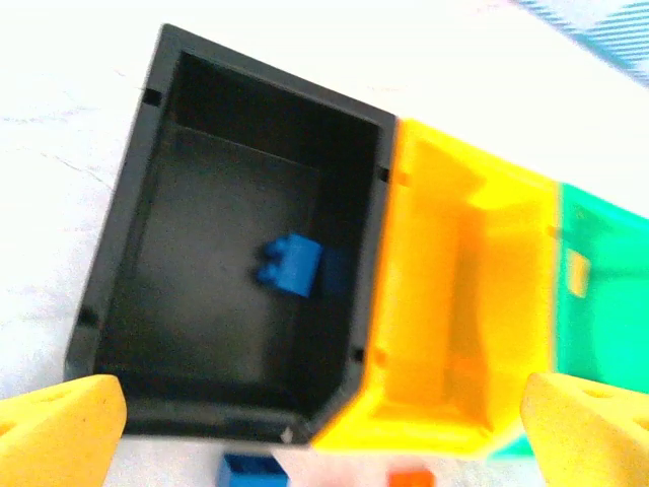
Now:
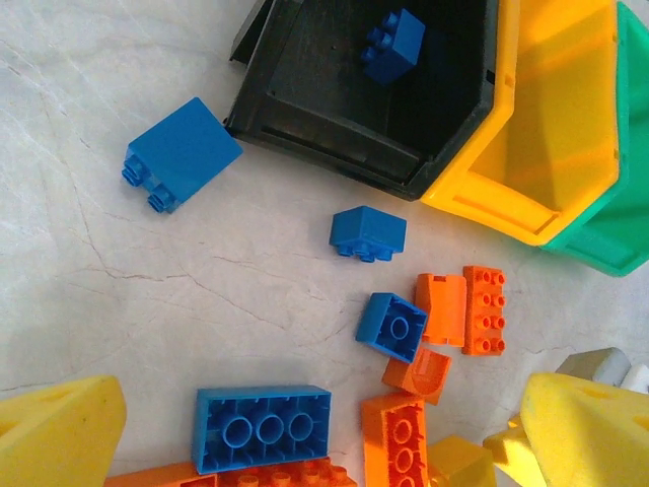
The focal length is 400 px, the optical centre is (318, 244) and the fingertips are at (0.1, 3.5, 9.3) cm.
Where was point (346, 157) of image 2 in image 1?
[209, 427]
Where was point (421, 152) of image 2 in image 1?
[295, 414]
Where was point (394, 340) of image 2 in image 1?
out of view
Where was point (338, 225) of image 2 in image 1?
[220, 474]
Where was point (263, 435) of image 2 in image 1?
out of view
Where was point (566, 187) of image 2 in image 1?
[499, 403]
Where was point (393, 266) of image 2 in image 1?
out of view
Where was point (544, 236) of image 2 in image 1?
[476, 455]
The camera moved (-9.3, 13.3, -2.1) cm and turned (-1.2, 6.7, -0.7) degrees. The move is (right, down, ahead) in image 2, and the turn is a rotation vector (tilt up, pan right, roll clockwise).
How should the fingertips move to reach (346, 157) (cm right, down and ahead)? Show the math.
In image 1: (209, 427)
Lens distortion: small
Without the rotation = (209, 427) rotated by (1.2, -6.7, 0.7) degrees = (156, 422)
Parallax in y = 422 - 157 = 265 px
Pixels from centre = 422 - 244 = 178 px
Depth = (focal length * move down - pixels from centre * move ahead) / parallax = (400 * 13.3 - 178 * (-2.1)) / 265 = (5320 - (-373.8)) / 265 = 5693.8 / 265 = 21.5 cm
Right of the camera = (x - centre x) * depth / focal length = (346 - 318) * 21.5 / 400 = 1.5 cm
Down from the camera = (y - centre y) * depth / focal length = (157 - 244) * 21.5 / 400 = -4.7 cm
Offset = (right, down, depth) - fingertips = (1.5, -4.7, 21.5) - (0.1, 3.5, 9.3) = (1.4, -8.2, 12.2) cm
Would closing now pinch that exact spot? no
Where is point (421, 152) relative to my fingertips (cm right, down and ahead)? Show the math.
In image 1: (295, 414)
Lens distortion: small
Without the rotation = (295, 414) rotated by (1.2, -6.7, 0.7) degrees = (246, 406)
Parallax in y = 406 - 152 = 254 px
Pixels from centre = 406 - 244 = 162 px
Depth = (focal length * move down - pixels from centre * move ahead) / parallax = (400 * 13.3 - 162 * (-2.1)) / 254 = (5320 - (-340.2)) / 254 = 5660.2 / 254 = 22.3 cm
Right of the camera = (x - centre x) * depth / focal length = (421 - 318) * 22.3 / 400 = 5.7 cm
Down from the camera = (y - centre y) * depth / focal length = (152 - 244) * 22.3 / 400 = -5.1 cm
Offset = (right, down, depth) - fingertips = (5.7, -5.1, 22.3) - (0.1, 3.5, 9.3) = (5.6, -8.6, 13.0) cm
Would closing now pinch that exact spot? no
